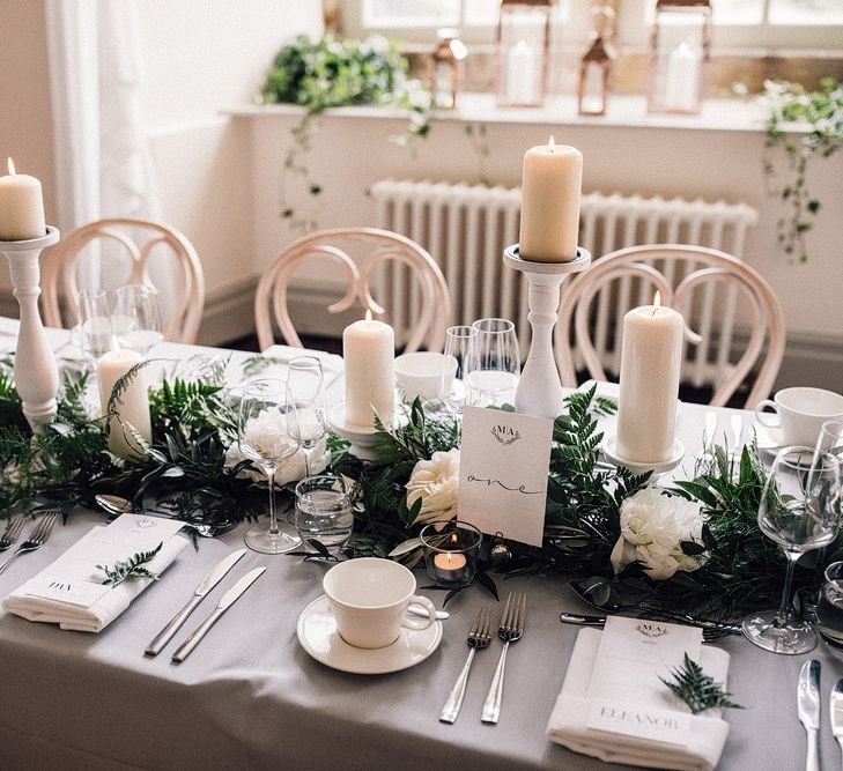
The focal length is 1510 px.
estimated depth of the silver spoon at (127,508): 179 centimeters
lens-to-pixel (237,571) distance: 166 centimeters
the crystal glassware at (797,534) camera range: 151 centimeters
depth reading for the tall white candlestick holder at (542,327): 175 centimeters
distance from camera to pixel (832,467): 150 centimeters
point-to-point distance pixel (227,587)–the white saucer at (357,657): 20 centimeters
